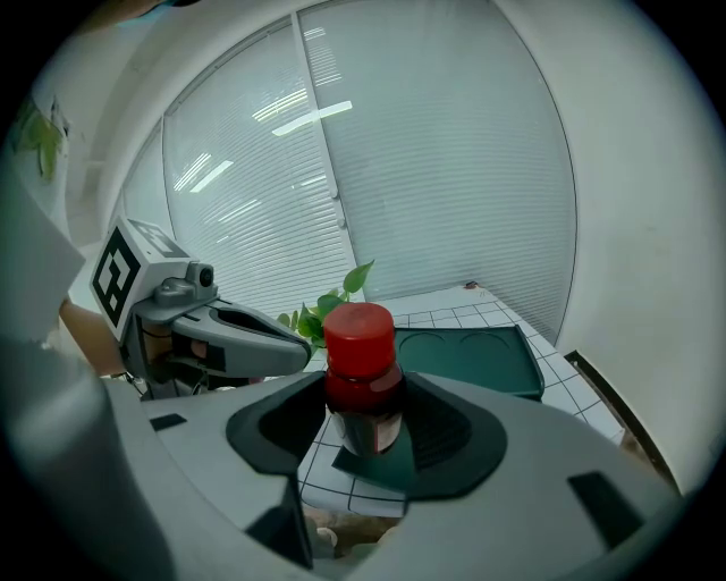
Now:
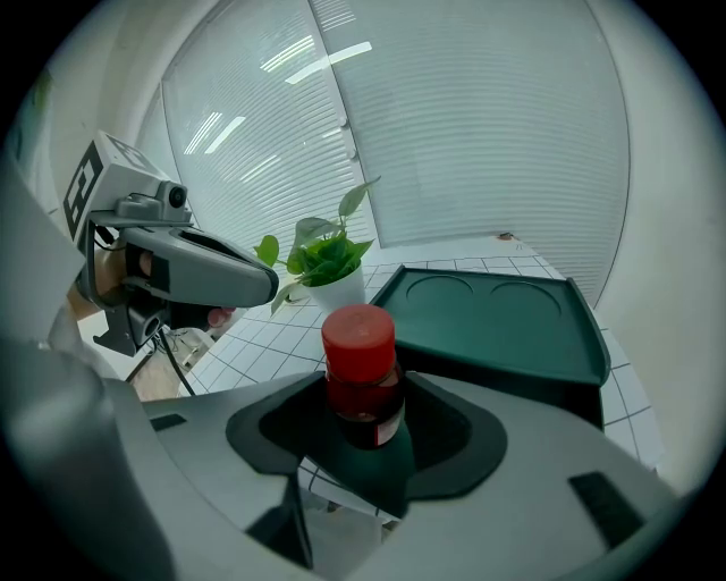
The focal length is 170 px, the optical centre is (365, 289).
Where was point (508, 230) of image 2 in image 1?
[473, 279]
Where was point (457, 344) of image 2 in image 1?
hidden
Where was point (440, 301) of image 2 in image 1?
[425, 354]
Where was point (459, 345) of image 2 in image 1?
hidden
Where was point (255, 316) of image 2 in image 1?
hidden
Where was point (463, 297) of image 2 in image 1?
[441, 350]
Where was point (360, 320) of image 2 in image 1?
on the gripper
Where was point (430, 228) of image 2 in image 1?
[408, 284]
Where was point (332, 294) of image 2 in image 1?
hidden
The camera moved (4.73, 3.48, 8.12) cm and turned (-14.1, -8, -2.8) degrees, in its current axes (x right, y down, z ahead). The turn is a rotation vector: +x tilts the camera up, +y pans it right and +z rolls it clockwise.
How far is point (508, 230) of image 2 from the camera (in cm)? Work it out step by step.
In image 1: (473, 279)
Lens distortion: too large to triangulate
Depth: about 45.9 cm
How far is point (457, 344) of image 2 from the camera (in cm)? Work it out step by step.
In image 1: hidden, so can't triangulate
Depth: about 13.8 cm
